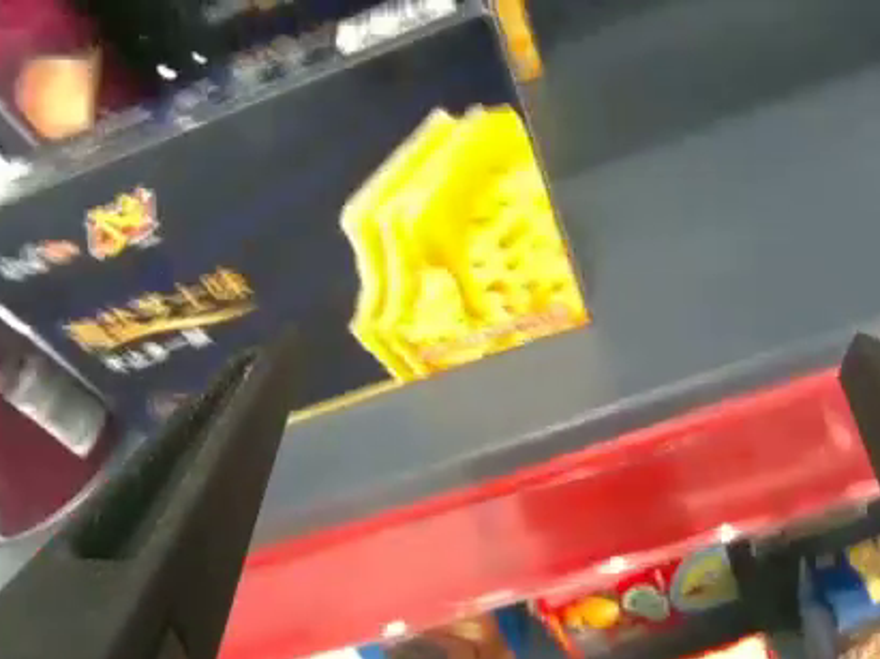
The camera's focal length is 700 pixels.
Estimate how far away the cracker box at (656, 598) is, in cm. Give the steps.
Actual span ≈ 14.1 cm
Endpoints: (551, 630), (733, 576)
Span in the image = √((733 - 551)² + (630 - 576)²) = 190 px
Depth = focal length · actual span / span in the image = 700 · 14.1 / 190 = 51.9 cm
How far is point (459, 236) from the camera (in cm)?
20.3
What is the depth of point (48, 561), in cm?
7.6
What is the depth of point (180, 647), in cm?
8.2
